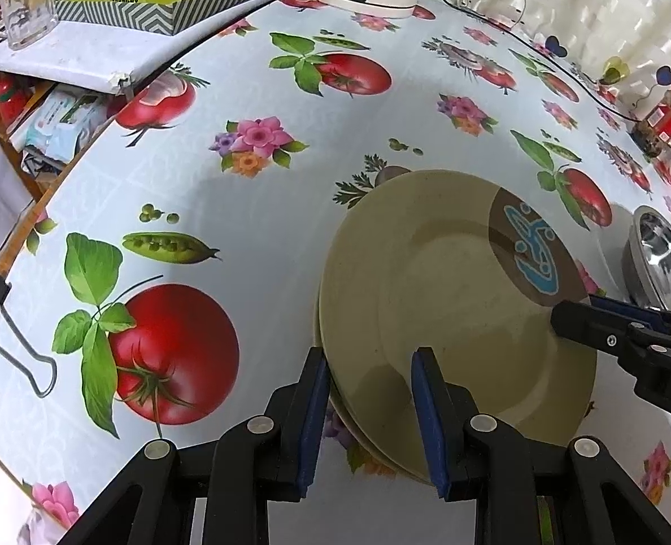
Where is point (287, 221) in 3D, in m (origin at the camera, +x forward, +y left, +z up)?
(0.186, 0.026, 0.028)

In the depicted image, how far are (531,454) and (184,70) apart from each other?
0.31m

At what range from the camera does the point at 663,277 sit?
0.736 feet

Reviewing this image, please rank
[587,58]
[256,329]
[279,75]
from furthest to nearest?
[587,58]
[279,75]
[256,329]

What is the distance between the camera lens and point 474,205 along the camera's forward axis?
16.6 cm

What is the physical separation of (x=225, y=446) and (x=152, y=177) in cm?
17.0

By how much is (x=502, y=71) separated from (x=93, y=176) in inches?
16.95

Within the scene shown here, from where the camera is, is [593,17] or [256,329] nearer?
[256,329]

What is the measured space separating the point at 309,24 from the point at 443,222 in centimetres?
27.8

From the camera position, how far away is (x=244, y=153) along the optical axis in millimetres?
201

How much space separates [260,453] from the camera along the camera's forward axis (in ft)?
0.23

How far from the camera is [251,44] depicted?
258 mm

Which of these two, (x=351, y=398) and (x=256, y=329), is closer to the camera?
(x=351, y=398)

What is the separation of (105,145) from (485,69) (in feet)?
1.26

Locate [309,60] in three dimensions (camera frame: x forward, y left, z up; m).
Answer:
(0.259, 0.026, 0.182)

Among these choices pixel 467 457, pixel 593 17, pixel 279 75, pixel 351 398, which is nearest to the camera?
pixel 467 457

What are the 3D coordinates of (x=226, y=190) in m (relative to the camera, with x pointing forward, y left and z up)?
(0.188, 0.062, 0.046)

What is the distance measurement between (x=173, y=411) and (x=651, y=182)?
23.02 inches

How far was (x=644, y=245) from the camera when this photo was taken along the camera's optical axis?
224mm

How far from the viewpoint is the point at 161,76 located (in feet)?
0.70

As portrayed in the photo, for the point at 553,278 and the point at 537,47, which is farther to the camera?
the point at 537,47

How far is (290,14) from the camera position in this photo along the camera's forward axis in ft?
0.98

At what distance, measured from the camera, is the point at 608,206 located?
0.26 m
